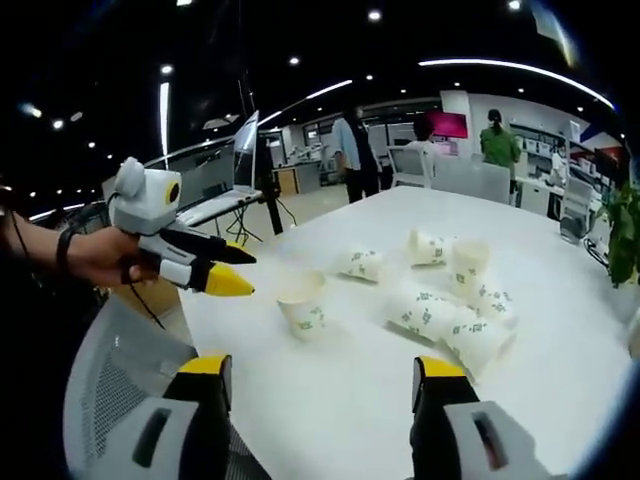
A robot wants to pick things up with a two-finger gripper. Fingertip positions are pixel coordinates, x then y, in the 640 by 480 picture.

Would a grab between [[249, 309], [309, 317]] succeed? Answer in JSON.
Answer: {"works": false, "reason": "slips"}

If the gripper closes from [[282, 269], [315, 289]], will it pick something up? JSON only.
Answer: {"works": false, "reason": "finger_hits_object"}

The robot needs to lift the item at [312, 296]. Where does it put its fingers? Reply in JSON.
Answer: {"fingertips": [[273, 312], [335, 293]]}

